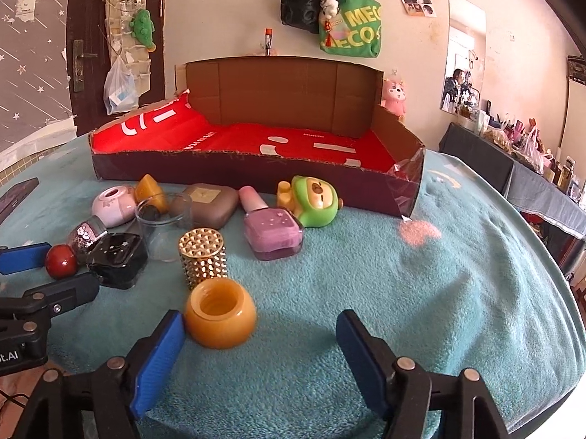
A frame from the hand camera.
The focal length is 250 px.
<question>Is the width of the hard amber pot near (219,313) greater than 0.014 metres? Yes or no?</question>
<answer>yes</answer>
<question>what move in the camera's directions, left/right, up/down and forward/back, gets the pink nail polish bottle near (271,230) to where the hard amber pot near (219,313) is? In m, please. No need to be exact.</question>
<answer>left 0.03; down 0.04; back 0.04</answer>
